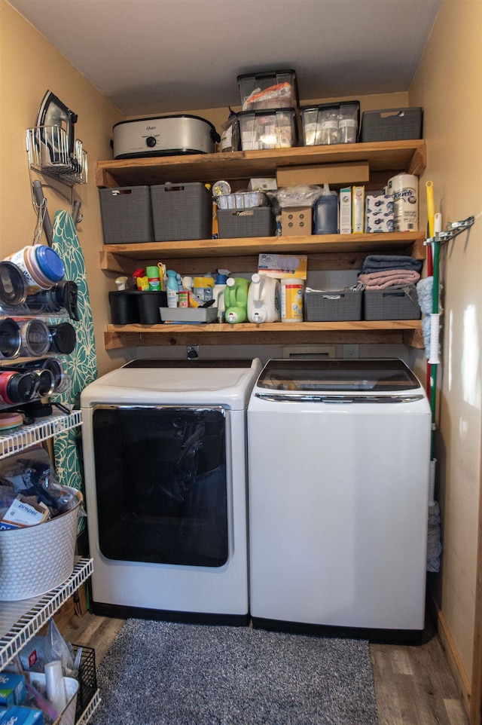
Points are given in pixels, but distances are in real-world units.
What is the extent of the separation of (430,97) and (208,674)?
227 centimetres

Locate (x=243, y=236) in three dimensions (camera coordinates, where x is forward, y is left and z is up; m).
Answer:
(1.91, -0.01, 0.56)

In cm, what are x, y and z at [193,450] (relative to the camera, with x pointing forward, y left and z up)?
(163, 18, -34)

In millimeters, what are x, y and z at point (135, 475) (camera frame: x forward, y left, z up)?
(1692, 416, -449)

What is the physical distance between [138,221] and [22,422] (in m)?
1.18

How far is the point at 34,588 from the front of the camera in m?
1.10

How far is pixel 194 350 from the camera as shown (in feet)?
7.49

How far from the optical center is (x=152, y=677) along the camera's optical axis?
4.74 feet

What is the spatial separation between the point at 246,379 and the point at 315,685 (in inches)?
41.8

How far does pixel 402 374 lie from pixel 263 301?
0.66m

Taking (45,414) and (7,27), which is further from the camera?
(7,27)

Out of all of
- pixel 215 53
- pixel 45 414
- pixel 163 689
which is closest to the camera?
pixel 45 414

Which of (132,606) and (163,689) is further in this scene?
(132,606)

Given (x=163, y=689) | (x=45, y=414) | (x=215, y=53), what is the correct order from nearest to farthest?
(x=45, y=414) → (x=163, y=689) → (x=215, y=53)

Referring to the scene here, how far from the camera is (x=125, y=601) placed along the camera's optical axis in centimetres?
173

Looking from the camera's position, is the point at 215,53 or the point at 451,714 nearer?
the point at 451,714

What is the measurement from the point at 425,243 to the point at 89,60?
154cm

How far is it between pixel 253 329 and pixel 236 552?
925mm

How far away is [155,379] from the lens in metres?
1.78

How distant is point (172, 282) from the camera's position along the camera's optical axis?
78.0 inches

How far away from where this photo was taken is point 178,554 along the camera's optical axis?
1.66 meters

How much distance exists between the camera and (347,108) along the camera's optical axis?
181 cm

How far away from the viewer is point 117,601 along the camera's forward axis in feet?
5.71
